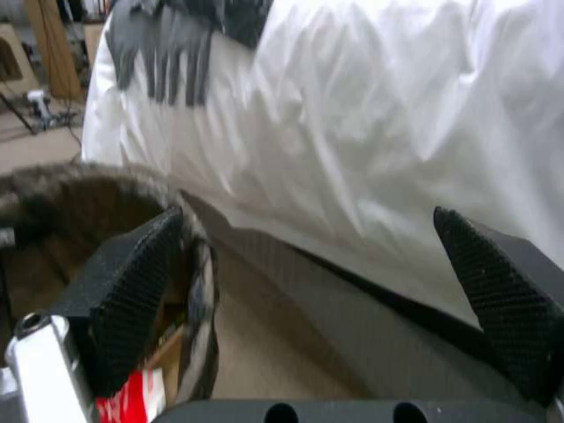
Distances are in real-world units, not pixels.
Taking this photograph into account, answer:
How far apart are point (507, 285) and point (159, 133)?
55.9cm

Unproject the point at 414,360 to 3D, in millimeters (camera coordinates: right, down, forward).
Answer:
(198, 167, 426)

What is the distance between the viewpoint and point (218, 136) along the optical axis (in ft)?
1.437

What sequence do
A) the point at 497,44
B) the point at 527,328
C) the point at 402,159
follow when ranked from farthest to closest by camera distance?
the point at 402,159
the point at 497,44
the point at 527,328

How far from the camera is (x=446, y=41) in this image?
24.7 cm

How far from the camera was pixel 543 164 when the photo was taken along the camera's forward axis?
21.7cm

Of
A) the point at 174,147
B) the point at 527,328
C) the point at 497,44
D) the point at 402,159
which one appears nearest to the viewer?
the point at 527,328

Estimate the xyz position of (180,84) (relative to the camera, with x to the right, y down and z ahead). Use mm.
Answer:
(-173, -162, 475)

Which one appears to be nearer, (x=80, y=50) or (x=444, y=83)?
(x=444, y=83)

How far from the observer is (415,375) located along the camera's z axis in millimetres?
432

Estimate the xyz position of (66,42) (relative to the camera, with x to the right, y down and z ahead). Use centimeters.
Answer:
(-146.2, -86.5, 189.4)

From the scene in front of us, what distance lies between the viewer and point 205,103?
1.461 ft

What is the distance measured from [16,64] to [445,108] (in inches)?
99.29

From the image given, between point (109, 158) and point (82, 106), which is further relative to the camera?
point (82, 106)

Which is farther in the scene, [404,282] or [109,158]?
[109,158]

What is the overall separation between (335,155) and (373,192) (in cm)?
5.4

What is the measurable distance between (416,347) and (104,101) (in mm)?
680

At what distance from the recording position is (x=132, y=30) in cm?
53.4

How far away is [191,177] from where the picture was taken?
52.1 cm

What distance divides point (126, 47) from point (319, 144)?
1.459 feet

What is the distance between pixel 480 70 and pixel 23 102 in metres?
2.410

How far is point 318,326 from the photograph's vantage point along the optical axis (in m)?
0.547

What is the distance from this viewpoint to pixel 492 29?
228 mm
